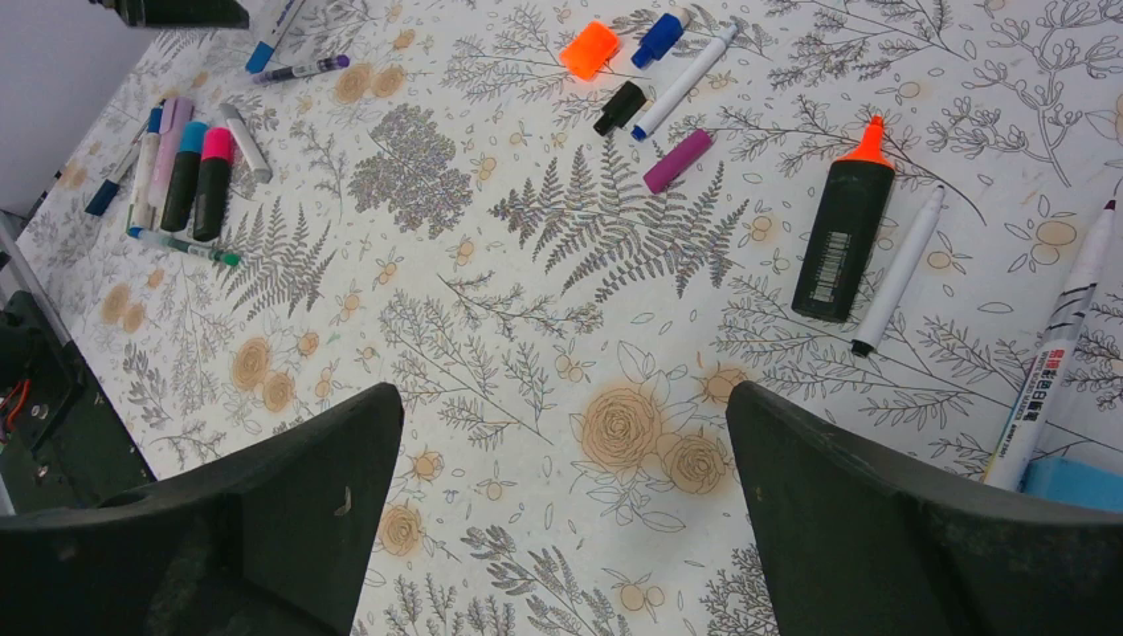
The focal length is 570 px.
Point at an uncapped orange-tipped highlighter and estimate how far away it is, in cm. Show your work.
Position in the image: (838, 228)
Endpoints: (817, 208), (879, 226)
Size in the image = sqrt((879 - 817)^2 + (226 - 208)^2) = 65 px
Physical size ≈ 2.7 cm
Depth = focal length * physical size / size in the image = 570 * 2.7 / 65 = 23.7 cm
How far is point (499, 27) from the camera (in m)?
0.412
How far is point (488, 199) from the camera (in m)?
0.368
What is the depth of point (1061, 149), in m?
0.241
